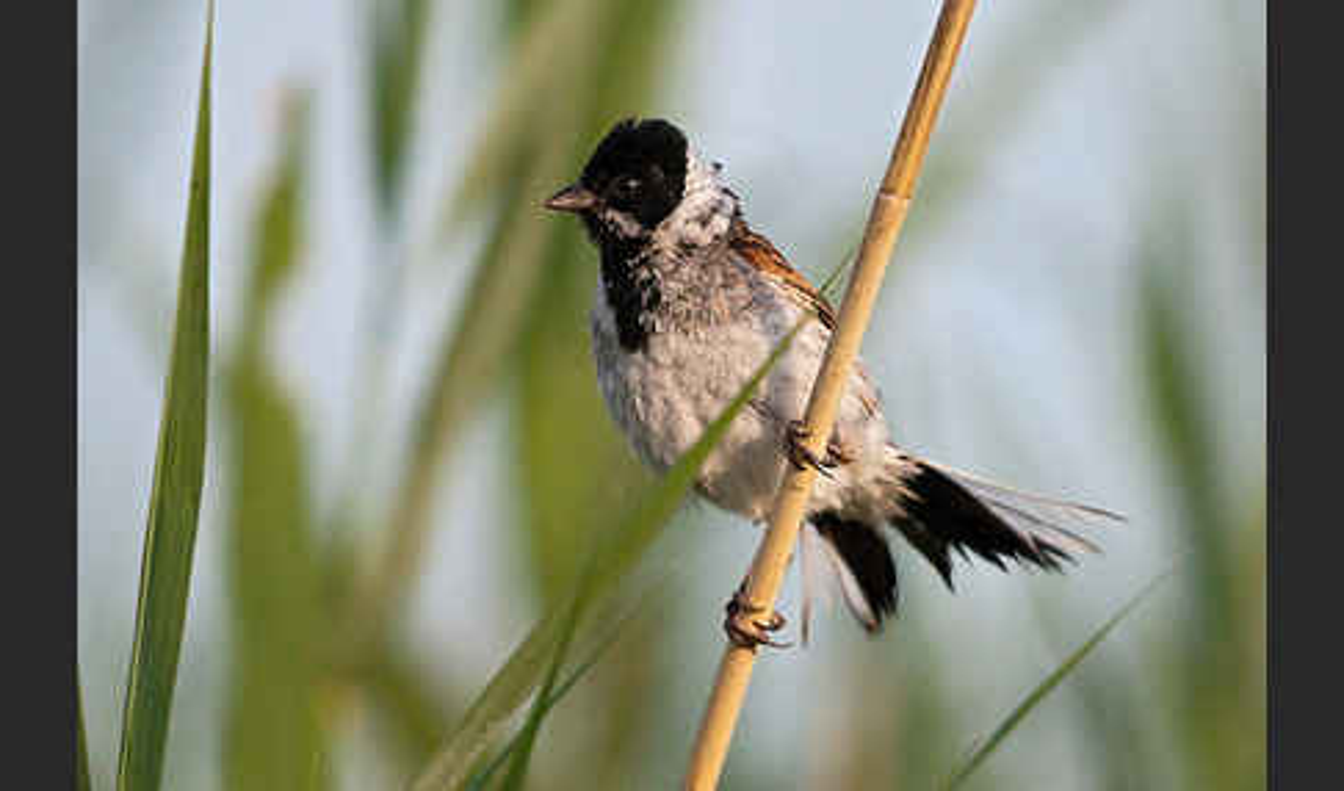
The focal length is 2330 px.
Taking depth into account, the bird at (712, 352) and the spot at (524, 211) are 10.9 cm apart.
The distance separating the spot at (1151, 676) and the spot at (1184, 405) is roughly 5.2 cm.
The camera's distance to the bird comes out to 51.0 cm.
